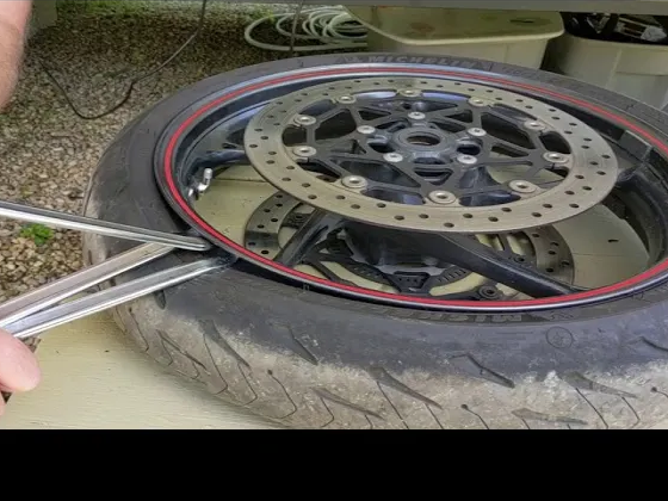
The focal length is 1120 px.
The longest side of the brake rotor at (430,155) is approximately 317 mm.
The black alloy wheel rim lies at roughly 920 mm from the camera.
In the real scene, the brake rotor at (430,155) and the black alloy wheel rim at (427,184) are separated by 38 mm, point to point.
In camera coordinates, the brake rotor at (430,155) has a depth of 948 mm.
